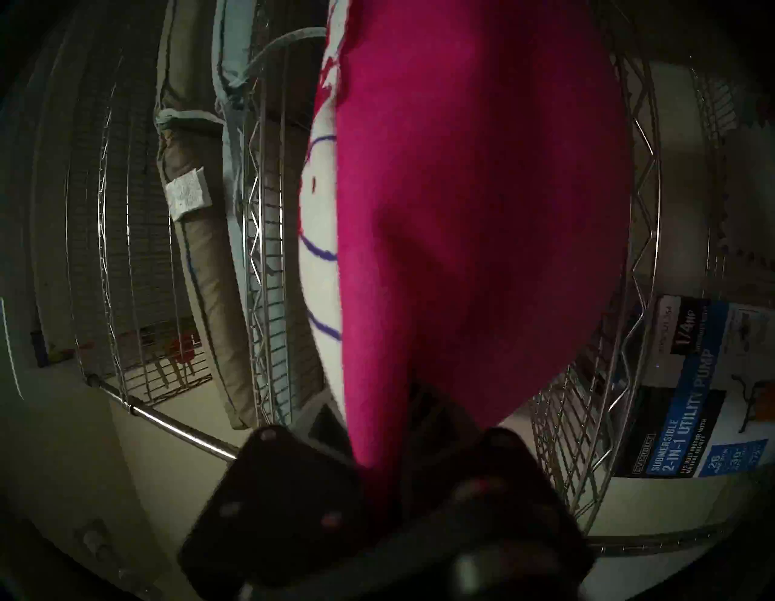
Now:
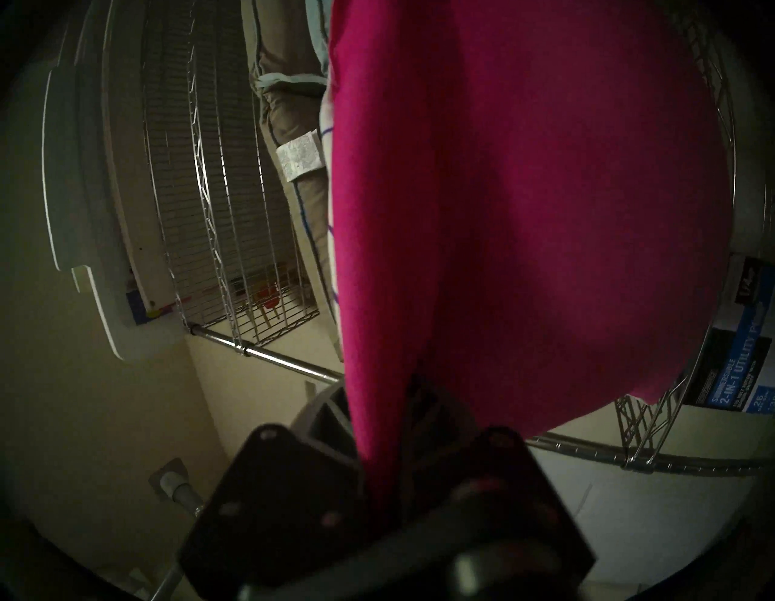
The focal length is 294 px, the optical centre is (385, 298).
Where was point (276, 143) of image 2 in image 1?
[167, 180]
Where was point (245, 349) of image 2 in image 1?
[132, 407]
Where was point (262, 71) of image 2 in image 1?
[163, 108]
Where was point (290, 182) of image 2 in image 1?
[176, 222]
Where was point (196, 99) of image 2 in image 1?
[108, 134]
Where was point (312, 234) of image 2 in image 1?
[198, 280]
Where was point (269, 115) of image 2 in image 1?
[165, 152]
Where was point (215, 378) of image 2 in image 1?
[133, 436]
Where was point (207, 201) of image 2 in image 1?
[104, 241]
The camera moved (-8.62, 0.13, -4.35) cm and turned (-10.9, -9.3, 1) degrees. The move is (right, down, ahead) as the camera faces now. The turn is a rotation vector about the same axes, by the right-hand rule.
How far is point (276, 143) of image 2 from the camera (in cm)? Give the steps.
Same point in image 1: (167, 180)
Lens distortion: too large to triangulate
Depth by eye ≈ 42.2 cm
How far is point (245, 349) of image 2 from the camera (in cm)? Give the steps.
Same point in image 1: (132, 407)
Lens distortion: too large to triangulate
Depth by eye ≈ 62.6 cm
